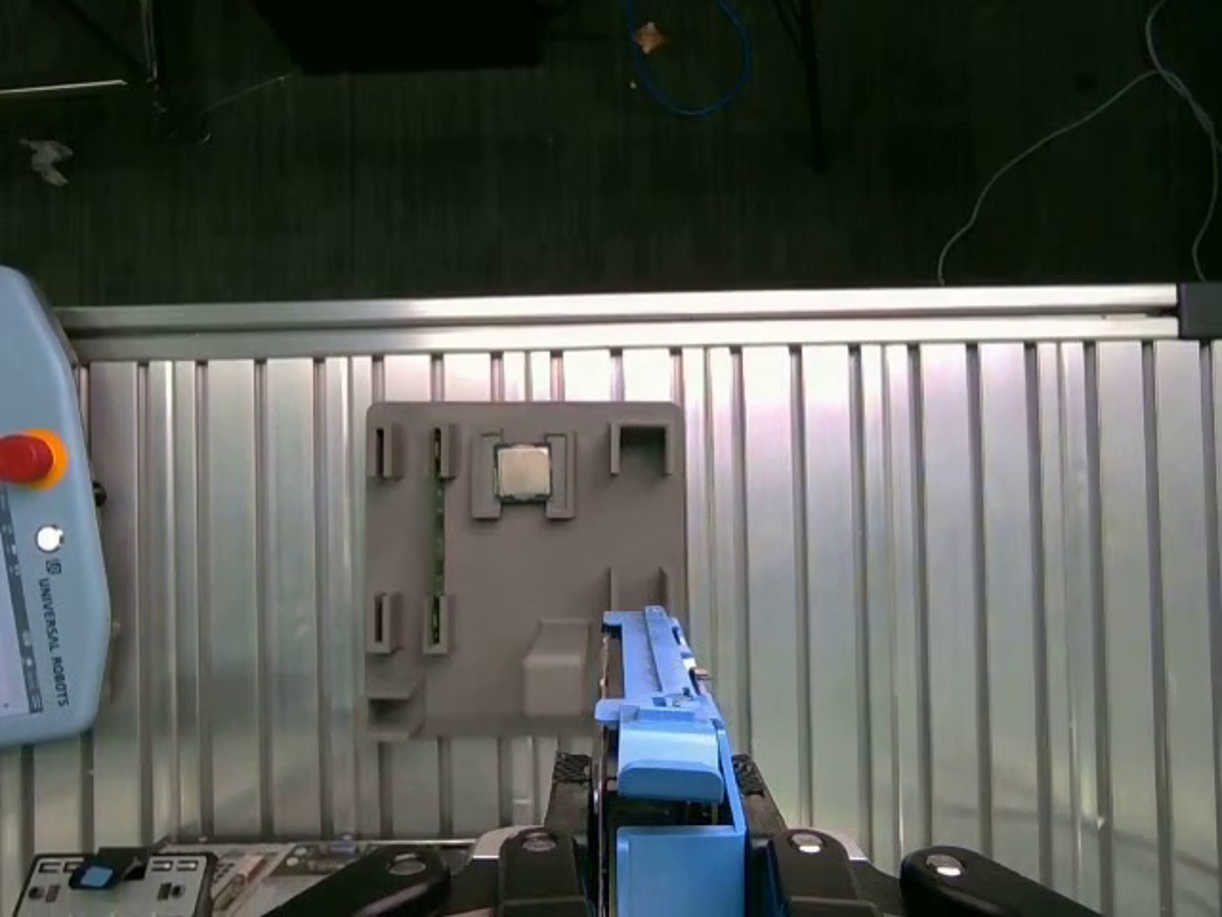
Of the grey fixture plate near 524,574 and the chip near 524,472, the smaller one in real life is the chip.
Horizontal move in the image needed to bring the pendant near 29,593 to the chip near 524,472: right.
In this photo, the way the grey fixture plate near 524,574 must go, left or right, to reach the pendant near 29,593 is left.
